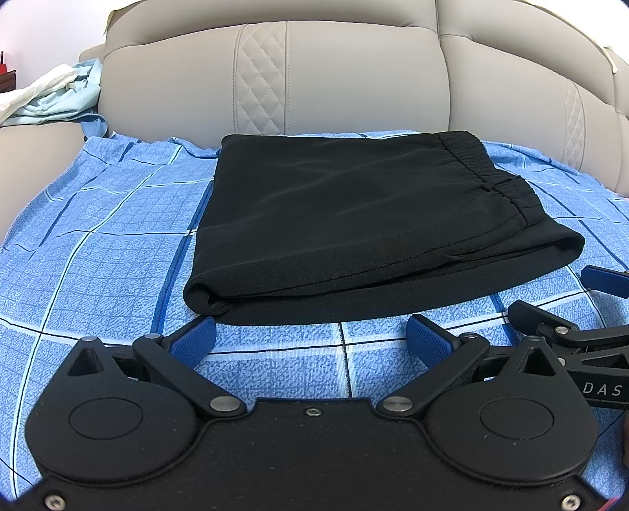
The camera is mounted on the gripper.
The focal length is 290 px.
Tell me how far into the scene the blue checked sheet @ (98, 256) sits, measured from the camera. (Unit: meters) ~0.193 m.
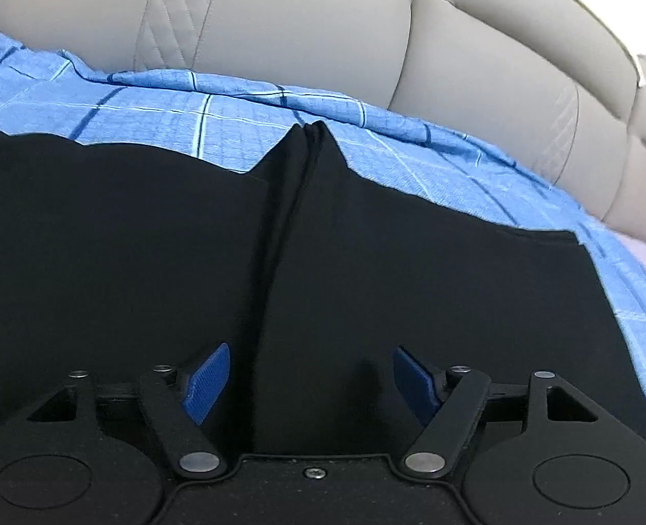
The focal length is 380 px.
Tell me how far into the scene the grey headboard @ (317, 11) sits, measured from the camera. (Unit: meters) ~0.436 m.
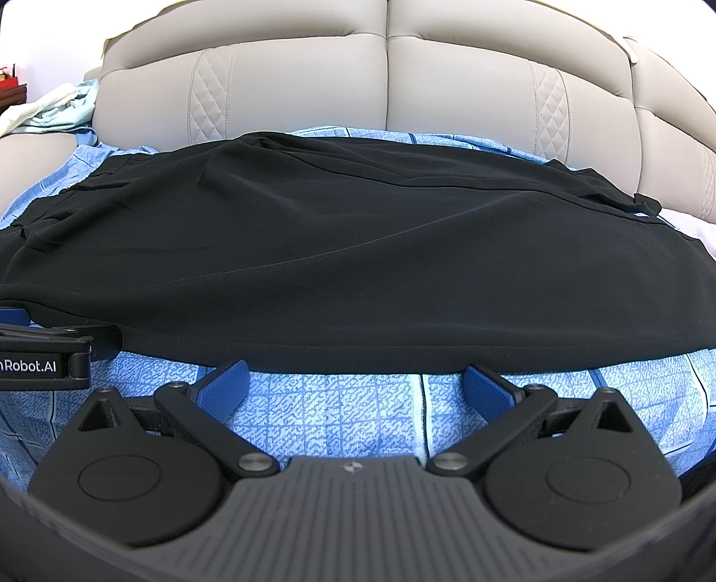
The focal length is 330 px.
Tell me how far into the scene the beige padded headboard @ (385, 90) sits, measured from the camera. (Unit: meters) ~0.539 m.
